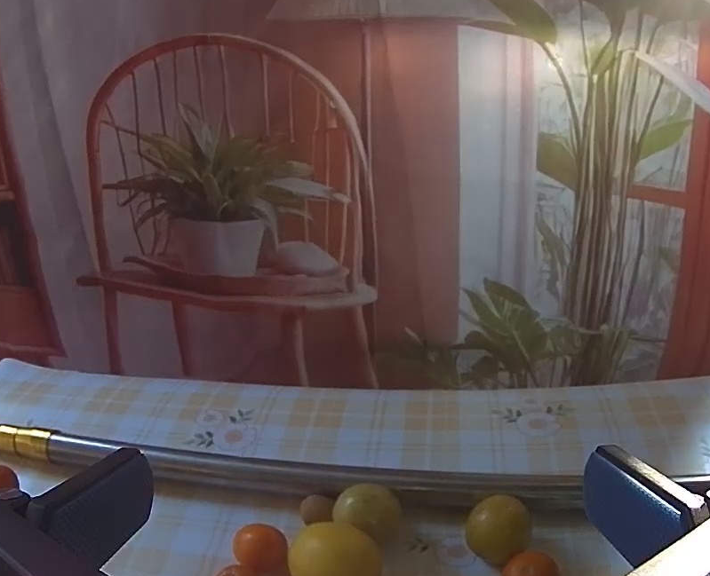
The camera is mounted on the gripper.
Looking at this photo, what's the depth of the spot at (331, 458)? Round it.

Roughly 54 centimeters.

What's the camera's distance to the spot at (204, 270)? Round it.

Roughly 93 centimeters.

please estimate depth for the spot at (209, 541)
Round it.

Roughly 46 centimeters.

how much further back is the spot at (428, 326) compared to the spot at (245, 428)
Round it.

Roughly 31 centimeters.

What depth would a depth sensor at the camera report for the spot at (386, 82)? Round it.

Roughly 76 centimeters.

